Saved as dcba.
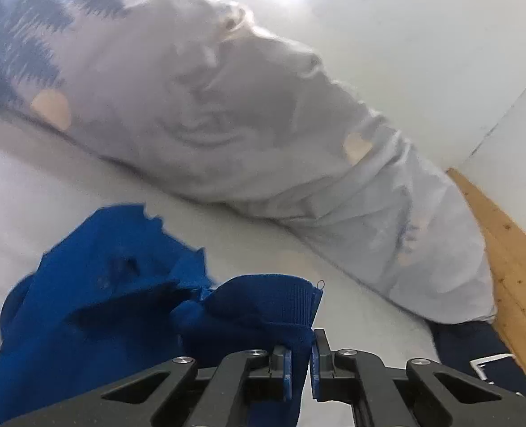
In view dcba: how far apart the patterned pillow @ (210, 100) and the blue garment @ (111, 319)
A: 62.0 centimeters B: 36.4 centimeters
B: 36.4 centimeters

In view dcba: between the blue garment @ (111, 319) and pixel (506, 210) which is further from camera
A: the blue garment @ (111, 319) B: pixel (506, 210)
B: pixel (506, 210)

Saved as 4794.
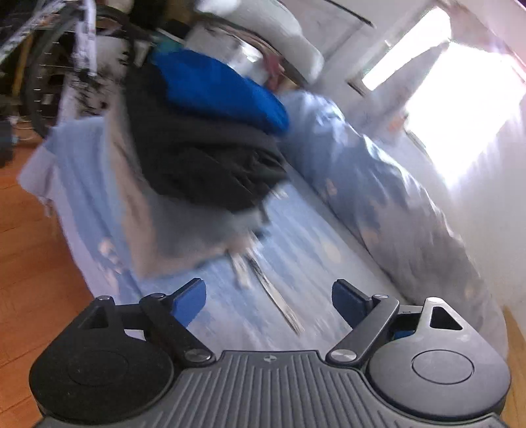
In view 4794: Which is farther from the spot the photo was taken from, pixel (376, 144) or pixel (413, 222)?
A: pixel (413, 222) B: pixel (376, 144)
B: pixel (376, 144)

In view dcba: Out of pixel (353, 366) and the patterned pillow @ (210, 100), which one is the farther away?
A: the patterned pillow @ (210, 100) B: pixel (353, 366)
A: the patterned pillow @ (210, 100)

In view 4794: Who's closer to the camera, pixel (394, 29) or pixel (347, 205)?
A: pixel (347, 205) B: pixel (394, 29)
A: pixel (347, 205)

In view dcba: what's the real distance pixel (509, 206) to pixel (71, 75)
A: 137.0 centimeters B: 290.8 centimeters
A: 137.0 centimeters

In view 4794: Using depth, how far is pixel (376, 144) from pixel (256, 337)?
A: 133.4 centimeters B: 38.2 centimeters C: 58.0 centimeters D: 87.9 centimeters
A: 133.4 centimeters

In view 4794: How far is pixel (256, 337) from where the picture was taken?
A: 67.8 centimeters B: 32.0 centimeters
B: 32.0 centimeters

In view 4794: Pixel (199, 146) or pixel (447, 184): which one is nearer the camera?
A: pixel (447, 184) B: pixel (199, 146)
B: pixel (199, 146)

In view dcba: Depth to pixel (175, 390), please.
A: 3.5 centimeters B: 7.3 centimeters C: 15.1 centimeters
B: 7.3 centimeters

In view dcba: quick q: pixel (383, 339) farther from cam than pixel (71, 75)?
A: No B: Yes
B: Yes

